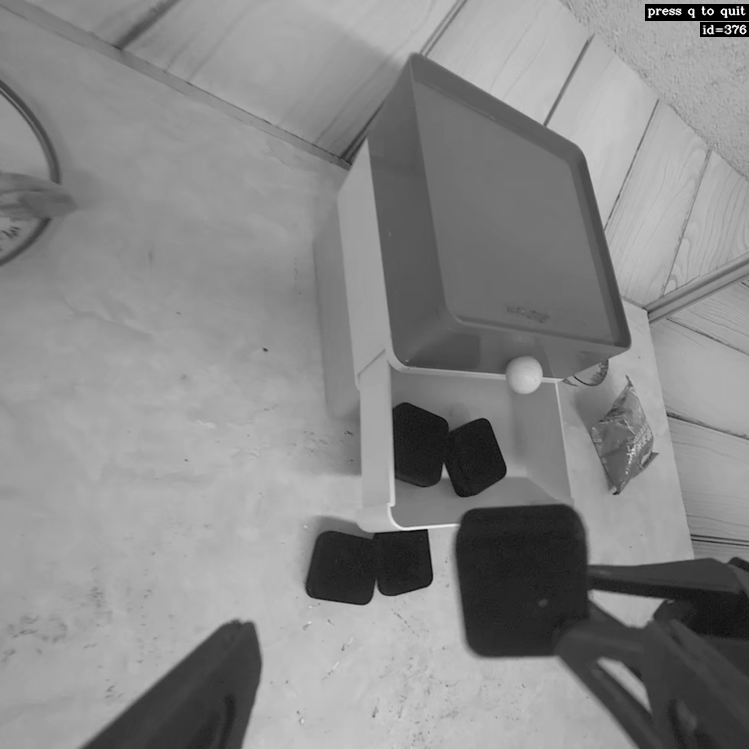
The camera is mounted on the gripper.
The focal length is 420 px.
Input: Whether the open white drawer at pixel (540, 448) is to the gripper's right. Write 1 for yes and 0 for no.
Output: 1
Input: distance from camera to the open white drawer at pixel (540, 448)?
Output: 41.7 centimeters
